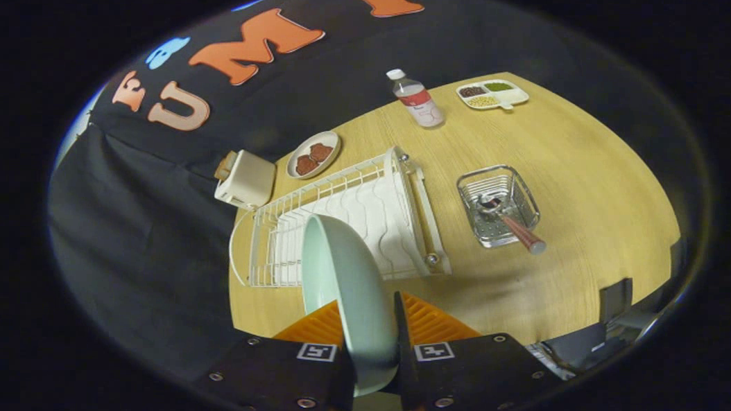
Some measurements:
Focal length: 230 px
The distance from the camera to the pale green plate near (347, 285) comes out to 98 millimeters.
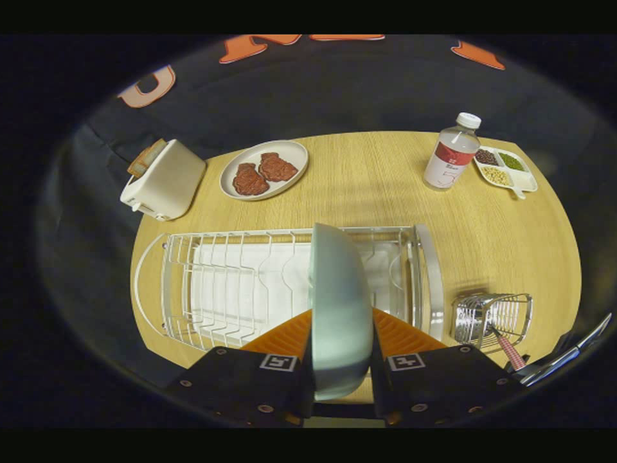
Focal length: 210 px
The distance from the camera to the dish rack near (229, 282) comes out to 365 millimeters.
